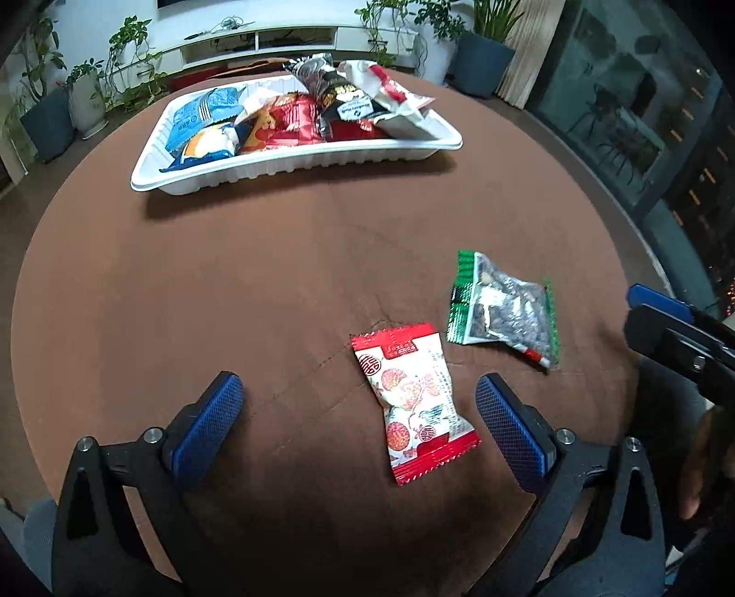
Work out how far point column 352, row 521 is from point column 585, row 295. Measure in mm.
272
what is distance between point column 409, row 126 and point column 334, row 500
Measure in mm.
260
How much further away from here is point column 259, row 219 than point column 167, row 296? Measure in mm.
42
